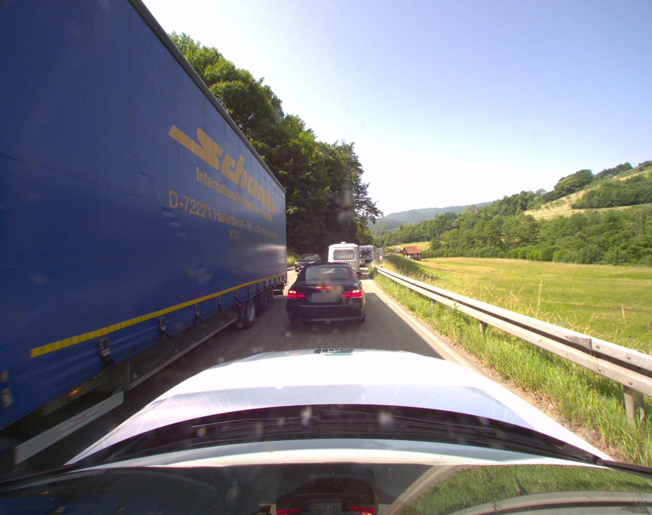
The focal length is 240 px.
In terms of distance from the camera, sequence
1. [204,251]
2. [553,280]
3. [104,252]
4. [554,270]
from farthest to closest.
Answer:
[554,270], [553,280], [204,251], [104,252]

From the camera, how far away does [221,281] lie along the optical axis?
12.8 ft

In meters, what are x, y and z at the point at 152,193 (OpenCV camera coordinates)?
(-1.79, -0.62, 2.45)

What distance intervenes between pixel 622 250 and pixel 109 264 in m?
103

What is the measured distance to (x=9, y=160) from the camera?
72.5 inches

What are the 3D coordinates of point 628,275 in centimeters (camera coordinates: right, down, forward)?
(5904, 385, 4841)

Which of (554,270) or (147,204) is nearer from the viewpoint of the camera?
(147,204)

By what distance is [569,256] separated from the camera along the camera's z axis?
254 feet

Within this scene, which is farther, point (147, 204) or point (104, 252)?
point (147, 204)

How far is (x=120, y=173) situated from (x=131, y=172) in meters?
0.14

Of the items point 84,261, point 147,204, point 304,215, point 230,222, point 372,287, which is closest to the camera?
point 84,261

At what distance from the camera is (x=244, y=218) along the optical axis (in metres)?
4.93

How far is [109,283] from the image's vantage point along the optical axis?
1.96 m

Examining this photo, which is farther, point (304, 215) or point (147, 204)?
point (304, 215)

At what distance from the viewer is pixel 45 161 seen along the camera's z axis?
1.84 meters

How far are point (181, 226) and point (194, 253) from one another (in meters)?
0.39

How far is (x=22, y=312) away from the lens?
1.83 m

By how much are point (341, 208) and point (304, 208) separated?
56.0ft

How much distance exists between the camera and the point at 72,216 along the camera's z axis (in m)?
1.74

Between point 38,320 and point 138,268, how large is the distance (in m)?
0.70

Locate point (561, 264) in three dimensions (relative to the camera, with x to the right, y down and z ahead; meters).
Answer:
(69.22, 2.58, 73.13)

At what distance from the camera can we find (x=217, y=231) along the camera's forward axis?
376 centimetres

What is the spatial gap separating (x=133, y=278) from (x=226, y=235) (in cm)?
197
